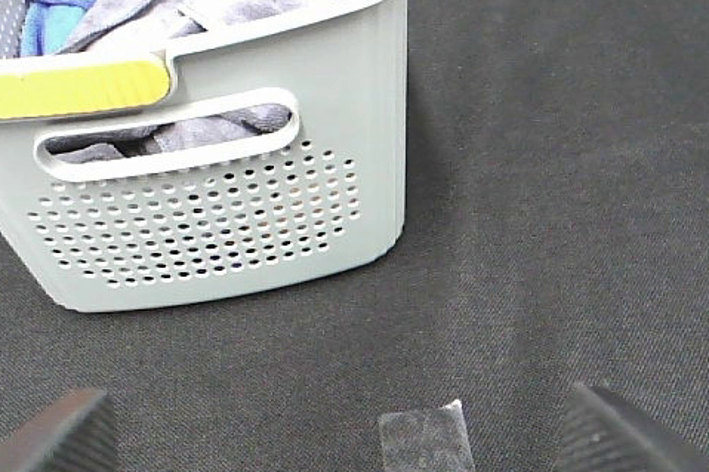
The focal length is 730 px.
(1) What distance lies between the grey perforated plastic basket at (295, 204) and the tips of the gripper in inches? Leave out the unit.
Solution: 11.1
